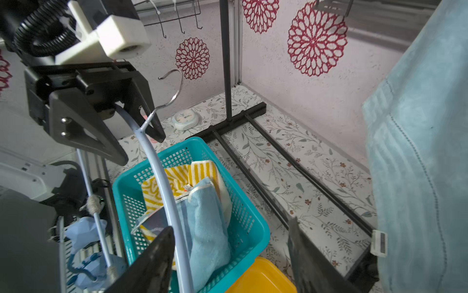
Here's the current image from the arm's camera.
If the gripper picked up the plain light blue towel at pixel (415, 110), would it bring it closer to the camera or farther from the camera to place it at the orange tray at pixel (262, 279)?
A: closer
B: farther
B
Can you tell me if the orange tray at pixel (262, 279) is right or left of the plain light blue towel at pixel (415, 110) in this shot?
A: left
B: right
A
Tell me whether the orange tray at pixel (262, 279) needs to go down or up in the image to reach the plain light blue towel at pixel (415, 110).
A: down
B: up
B
